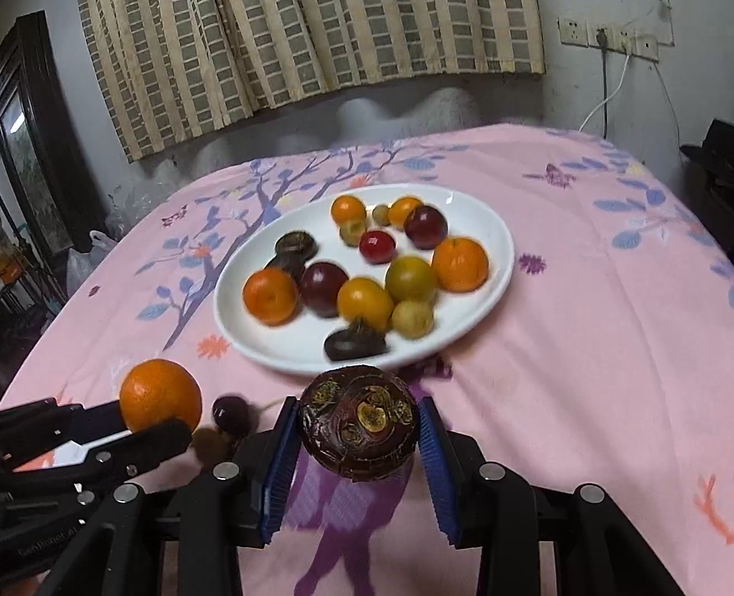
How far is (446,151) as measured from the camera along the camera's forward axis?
1.614 ft

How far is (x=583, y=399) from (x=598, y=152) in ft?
1.45

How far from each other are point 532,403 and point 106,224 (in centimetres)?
171.8

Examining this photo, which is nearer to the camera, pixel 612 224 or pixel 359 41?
pixel 612 224

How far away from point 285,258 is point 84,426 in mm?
220

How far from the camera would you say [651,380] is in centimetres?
16.1

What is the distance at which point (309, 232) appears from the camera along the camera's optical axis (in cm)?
37.5

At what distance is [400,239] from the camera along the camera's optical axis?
0.34 m

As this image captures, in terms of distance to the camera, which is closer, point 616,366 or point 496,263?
point 616,366

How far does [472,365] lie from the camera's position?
205 mm

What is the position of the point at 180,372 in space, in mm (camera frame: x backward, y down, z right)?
(-154, 37, -94)

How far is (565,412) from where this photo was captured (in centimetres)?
15.9

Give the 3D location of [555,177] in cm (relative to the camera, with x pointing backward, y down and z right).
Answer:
(-38.2, -16.0, 24.4)

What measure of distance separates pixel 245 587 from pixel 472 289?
249mm

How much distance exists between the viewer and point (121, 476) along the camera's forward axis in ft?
0.33

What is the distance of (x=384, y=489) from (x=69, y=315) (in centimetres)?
53.9

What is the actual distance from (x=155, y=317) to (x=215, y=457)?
226 millimetres

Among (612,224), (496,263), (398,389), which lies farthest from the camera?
(612,224)

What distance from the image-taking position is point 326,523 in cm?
15.6

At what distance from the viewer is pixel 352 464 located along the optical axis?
0.335 feet

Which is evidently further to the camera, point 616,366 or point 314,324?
point 314,324

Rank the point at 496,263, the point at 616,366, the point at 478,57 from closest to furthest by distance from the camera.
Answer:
the point at 616,366 → the point at 496,263 → the point at 478,57

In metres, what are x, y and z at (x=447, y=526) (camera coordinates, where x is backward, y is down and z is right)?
(-0.069, 0.055, 0.020)
